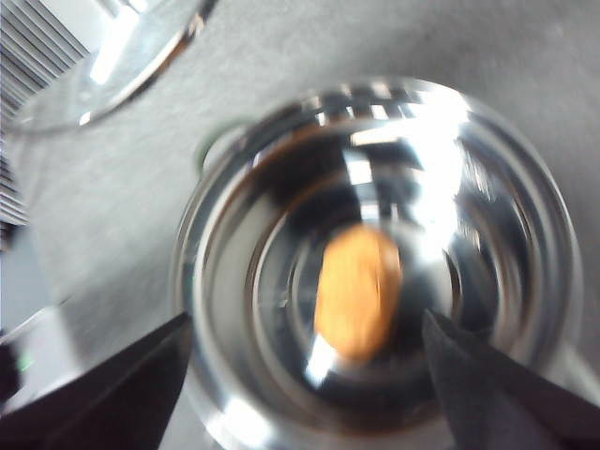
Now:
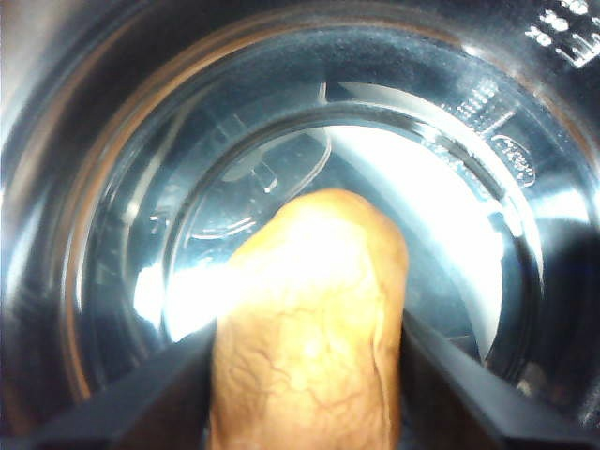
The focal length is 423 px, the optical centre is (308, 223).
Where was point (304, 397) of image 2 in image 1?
[343, 290]
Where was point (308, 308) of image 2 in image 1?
[346, 267]
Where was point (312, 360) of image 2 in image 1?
[346, 280]
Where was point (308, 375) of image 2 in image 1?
[345, 284]
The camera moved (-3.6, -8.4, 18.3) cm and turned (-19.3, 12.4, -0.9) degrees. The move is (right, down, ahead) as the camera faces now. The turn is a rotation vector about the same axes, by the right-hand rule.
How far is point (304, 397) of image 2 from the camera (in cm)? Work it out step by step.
Match in image 1: (343, 290)
Lens distortion: small
With the camera's turn undone = (343, 290) rotated by (19.3, -12.4, 0.9) degrees = (250, 145)
Shift in y = 145 - 397 = -252 px
Pixels from centre = 145 - 223 = -78 px
Depth = (focal length * move down - pixels from centre * move ahead) / shift = (423 * (-8.4) - (-78) * 18.3) / (-252) = (-3553.2 - (-1427.4)) / (-252) = -2125.8 / (-252) = 8.4 cm
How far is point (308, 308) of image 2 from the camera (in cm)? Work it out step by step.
Match in image 1: (346, 267)
Lens distortion: small
With the camera's turn undone = (346, 267) rotated by (19.3, -12.4, 0.9) degrees = (253, 122)
Shift in y = 122 - 308 = -186 px
Pixels from centre = 122 - 223 = -101 px
Depth = (focal length * move down - pixels from centre * move ahead) / shift = (423 * (-8.4) - (-101) * 18.3) / (-186) = (-3553.2 - (-1848.3)) / (-186) = -1704.9 / (-186) = 9.2 cm
